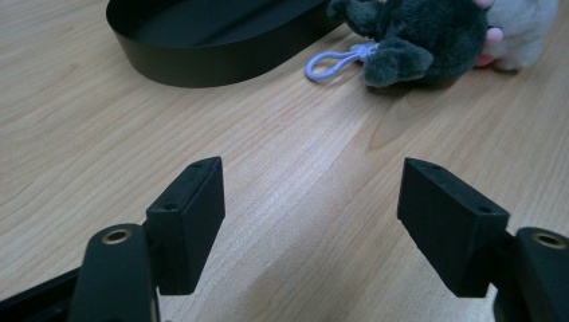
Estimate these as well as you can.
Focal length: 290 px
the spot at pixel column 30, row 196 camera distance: 15.3 cm
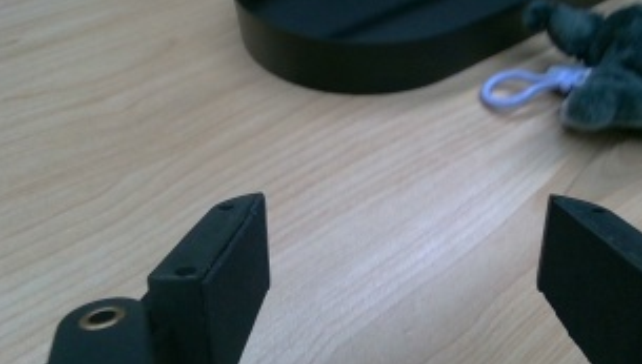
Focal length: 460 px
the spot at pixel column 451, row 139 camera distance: 21.0 cm
